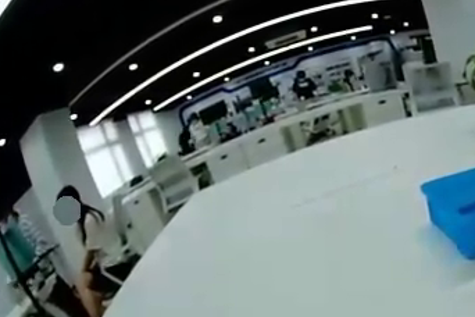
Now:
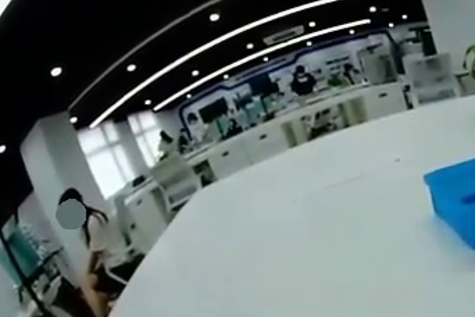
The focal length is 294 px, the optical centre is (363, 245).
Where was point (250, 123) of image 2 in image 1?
[249, 126]
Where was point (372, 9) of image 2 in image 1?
[375, 15]
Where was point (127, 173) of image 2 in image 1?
[125, 172]
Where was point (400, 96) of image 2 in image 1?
[399, 104]
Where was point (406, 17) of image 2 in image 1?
[407, 24]
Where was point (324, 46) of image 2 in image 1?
[325, 52]
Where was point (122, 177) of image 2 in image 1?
[120, 176]
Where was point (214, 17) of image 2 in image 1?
[217, 19]
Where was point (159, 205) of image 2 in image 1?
[156, 205]
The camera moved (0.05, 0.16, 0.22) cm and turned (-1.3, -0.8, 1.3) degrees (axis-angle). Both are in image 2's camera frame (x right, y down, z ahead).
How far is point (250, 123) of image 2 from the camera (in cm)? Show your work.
Same point in image 1: (249, 126)
Lens distortion: too large to triangulate
Depth by eye: about 460.4 cm
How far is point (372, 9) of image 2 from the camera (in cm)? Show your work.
Same point in image 1: (375, 15)
Lens distortion: too large to triangulate
Depth by eye: about 404.2 cm
